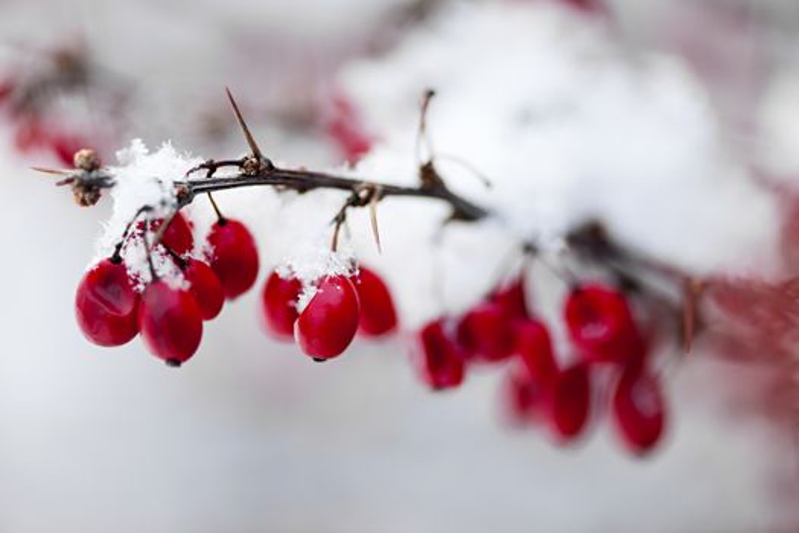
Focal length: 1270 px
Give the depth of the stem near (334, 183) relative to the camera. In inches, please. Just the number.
5.8
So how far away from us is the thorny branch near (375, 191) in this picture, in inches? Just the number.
5.8
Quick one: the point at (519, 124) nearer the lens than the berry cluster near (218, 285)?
no
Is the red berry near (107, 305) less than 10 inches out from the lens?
yes
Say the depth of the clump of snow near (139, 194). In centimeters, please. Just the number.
13.0
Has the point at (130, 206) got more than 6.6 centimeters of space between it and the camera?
yes
